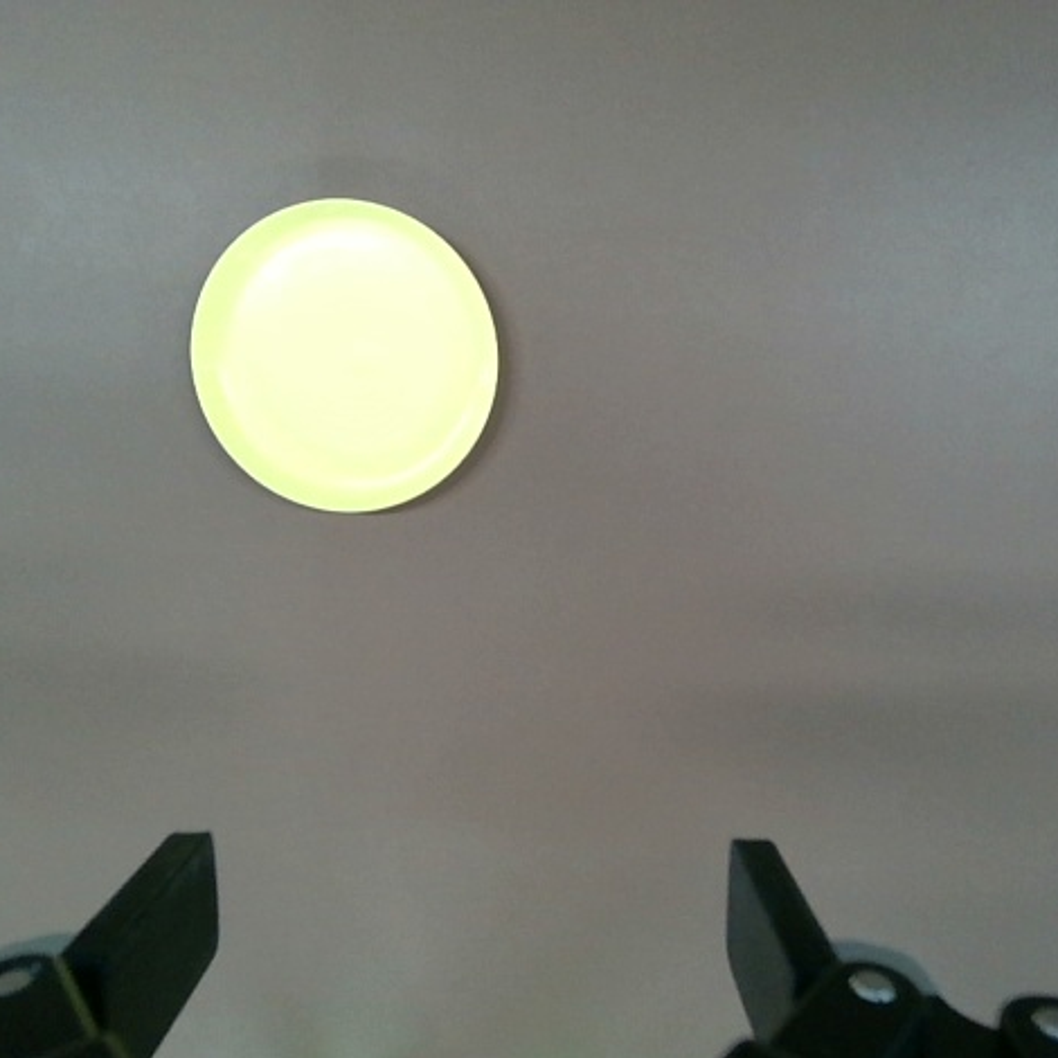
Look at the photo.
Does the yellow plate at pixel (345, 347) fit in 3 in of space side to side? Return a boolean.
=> false
